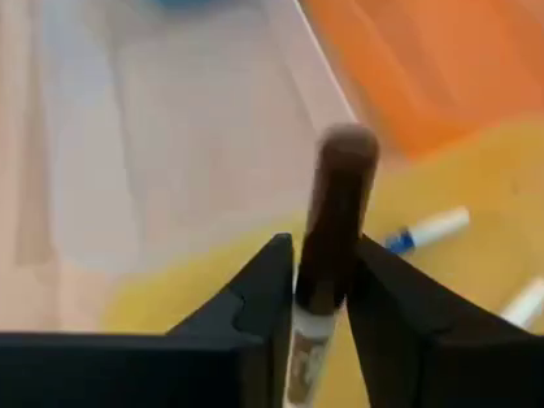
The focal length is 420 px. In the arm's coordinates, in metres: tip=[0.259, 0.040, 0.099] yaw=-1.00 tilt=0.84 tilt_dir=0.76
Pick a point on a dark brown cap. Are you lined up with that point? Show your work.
Dark brown cap: pixel (336, 200)
Going straight down, the gripper lands at: (339, 309)
Gap right in the image ≈ 0.008 m
Gap up in the image ≈ 0.000 m
Image right, in the arm's axes = (cos(yaw), sin(yaw)) = (cos(-1.00), sin(-1.00)) = (0.540, -0.841)
Image up, in the arm's axes = (-sin(yaw), cos(yaw)) = (0.841, 0.540)
Move = gap right × image right + gap up × image up = 0.008 × (0.540, -0.841) + 0.000 × (0.841, 0.540) = (0.004, -0.007) m
New position = tip + move = (0.259, 0.040) + (0.004, -0.007) = (0.263, 0.033) m
Distance to move = √(0.004² + (-0.007)²) = 0.008 m
Lined up (within 0.02 m)? 0.008 < 0.02, so yes
